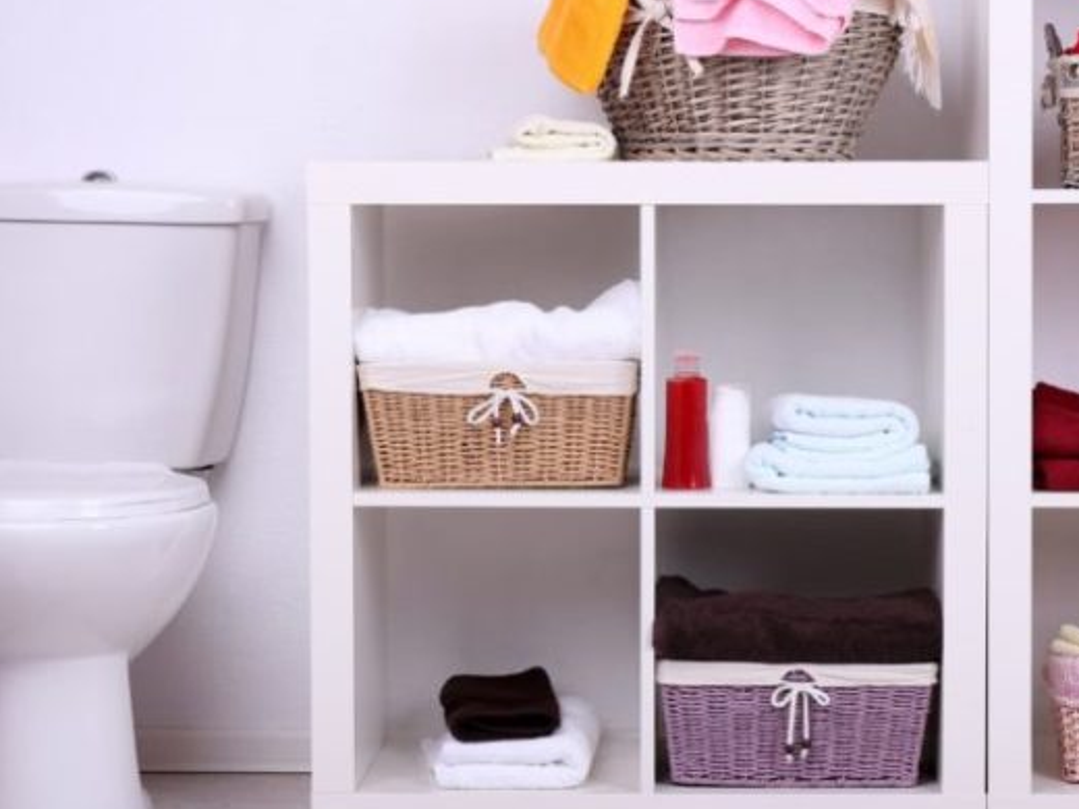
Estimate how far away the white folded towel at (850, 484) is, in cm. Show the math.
Opposite edges: (745, 480), (931, 484)
Physical size ≈ 22.4 cm
Apparent size = √((931 − 745)² + (484 − 480)²) = 186 px
Focal length ≈ 2230 px
Distance = focal length × physical size / apparent size = 2230 × 22.4 / 186 = 268.6 cm
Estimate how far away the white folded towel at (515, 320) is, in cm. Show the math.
Opposite edges: (352, 336), (642, 320)
Physical size ≈ 35.2 cm
Apparent size = √((642 − 352)² + (336 − 320)²) = 290 px
Distance = focal length × physical size / apparent size = 2230 × 35.2 / 290 = 270.7 cm
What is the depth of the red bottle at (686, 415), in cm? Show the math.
Opposite edges: (686, 354), (686, 491)
Physical size ≈ 16.9 cm
Apparent size = 491 − 354 = 137 px
Distance = focal length × physical size / apparent size = 2230 × 16.9 / 137 = 275.1 cm
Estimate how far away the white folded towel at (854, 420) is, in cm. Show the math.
Opposite edges: (769, 418), (920, 426)
Physical size ≈ 18.2 cm
Apparent size = √((920 − 769)² + (426 − 418)²) = 151 px
Distance = focal length × physical size / apparent size = 2230 × 18.2 / 151 = 268.8 cm
